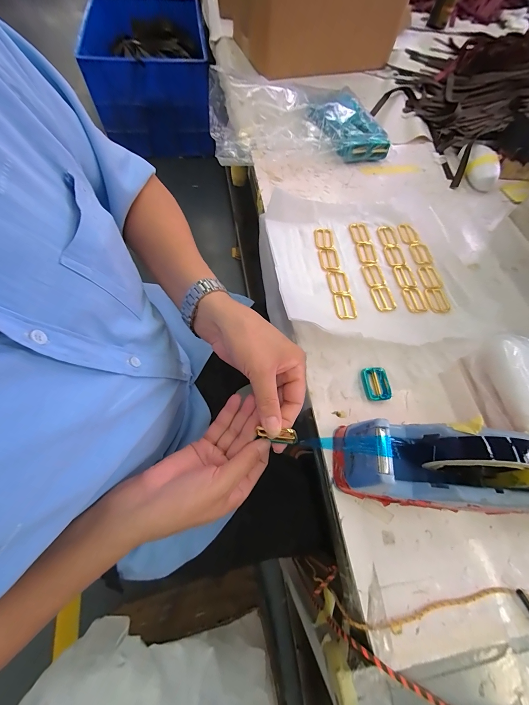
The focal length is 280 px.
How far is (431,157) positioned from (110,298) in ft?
2.439

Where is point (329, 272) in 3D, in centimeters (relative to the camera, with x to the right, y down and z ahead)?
(10.6, -13.1, 44.9)

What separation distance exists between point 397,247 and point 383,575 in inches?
18.47

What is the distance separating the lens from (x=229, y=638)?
558 millimetres

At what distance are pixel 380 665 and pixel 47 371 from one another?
375 mm

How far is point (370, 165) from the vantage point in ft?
1.941

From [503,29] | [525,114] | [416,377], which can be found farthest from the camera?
[503,29]

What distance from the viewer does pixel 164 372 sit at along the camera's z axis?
1.023 feet

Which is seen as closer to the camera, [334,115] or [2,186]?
[2,186]

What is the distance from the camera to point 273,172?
21.77 inches

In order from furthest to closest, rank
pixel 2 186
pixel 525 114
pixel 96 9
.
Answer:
1. pixel 96 9
2. pixel 525 114
3. pixel 2 186

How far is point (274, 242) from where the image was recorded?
0.444 meters

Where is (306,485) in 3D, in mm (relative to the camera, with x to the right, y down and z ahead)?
(70, 222, 464)

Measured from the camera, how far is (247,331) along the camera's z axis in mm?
275

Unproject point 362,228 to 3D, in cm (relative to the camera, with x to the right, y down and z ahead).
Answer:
(17.6, -22.3, 49.8)

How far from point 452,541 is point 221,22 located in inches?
54.13

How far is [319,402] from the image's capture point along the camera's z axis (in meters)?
0.354

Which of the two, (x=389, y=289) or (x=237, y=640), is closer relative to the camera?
(x=389, y=289)

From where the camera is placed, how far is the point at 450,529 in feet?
0.991

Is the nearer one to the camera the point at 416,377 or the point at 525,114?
the point at 416,377

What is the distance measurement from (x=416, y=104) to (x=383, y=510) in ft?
3.103

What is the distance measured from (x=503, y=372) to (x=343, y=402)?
0.189 m

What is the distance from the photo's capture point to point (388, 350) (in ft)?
1.291
